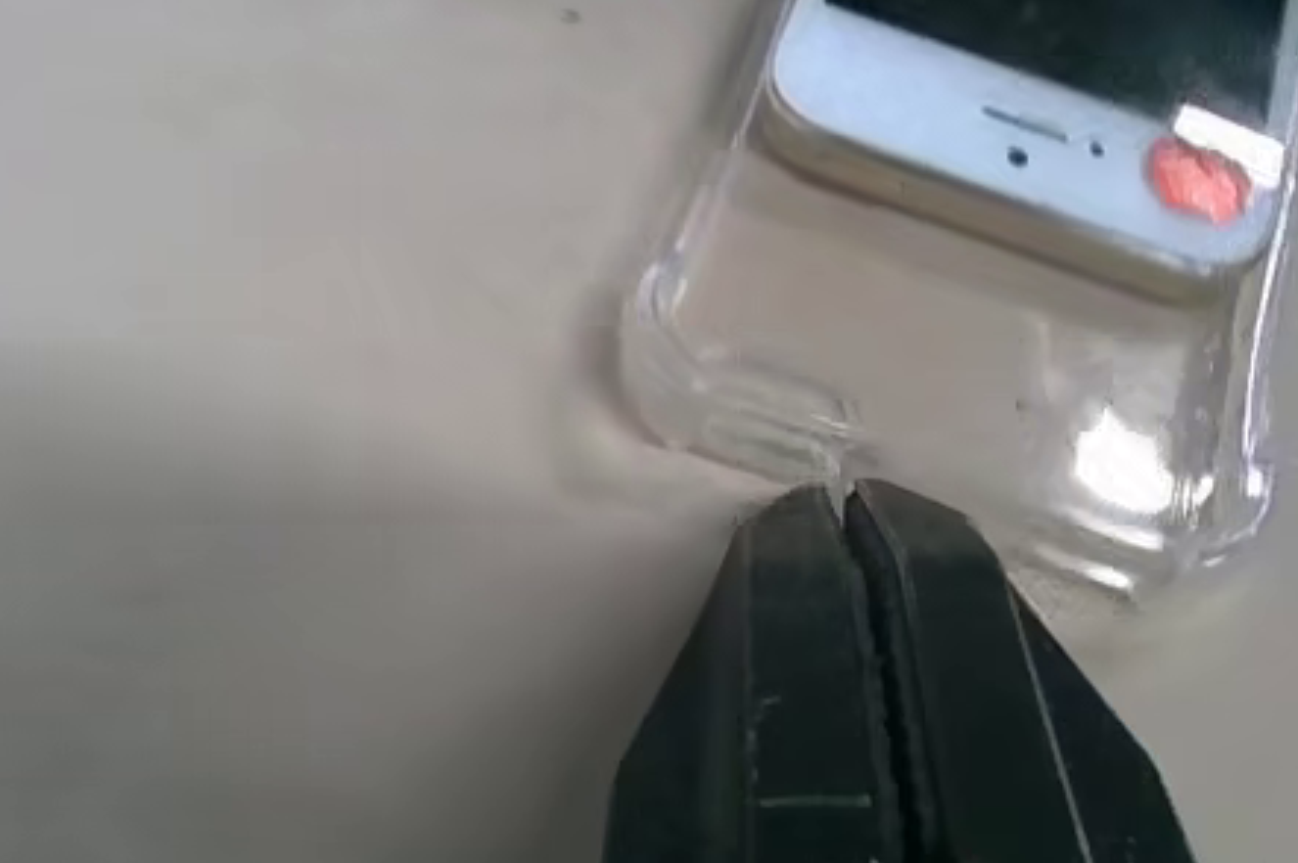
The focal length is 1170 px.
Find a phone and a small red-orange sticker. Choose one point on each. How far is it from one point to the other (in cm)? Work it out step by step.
Phone: pixel (1041, 45), depth ≈ 11.9 cm
Small red-orange sticker: pixel (1196, 183), depth ≈ 11.4 cm
Difference across the image ≈ 2.1 cm
Depth difference = 11.9 - 11.4 = 0.5 cm
Straight-line distance = √(difference across the image² + depth difference²) = √(2.1² + 0.5²) = 2.2 cm
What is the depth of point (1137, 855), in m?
0.06
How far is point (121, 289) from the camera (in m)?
0.10
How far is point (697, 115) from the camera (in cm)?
11.8
